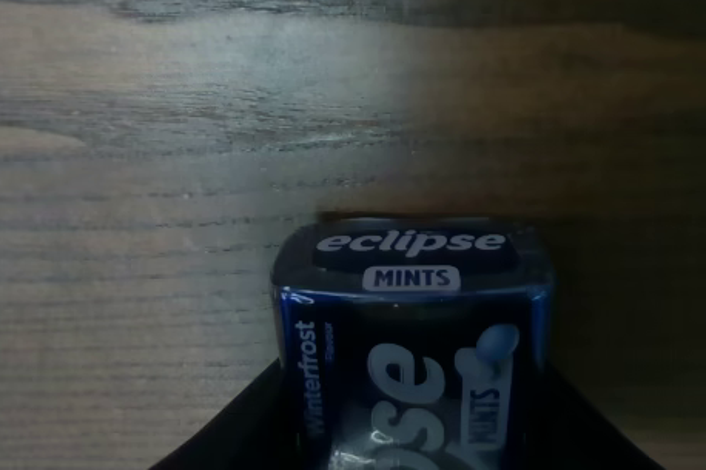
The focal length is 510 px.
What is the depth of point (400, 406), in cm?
6.8
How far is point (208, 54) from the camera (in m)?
0.080
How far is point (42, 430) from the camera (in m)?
0.110
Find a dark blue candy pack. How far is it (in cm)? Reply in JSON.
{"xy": [412, 298], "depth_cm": 6.4}
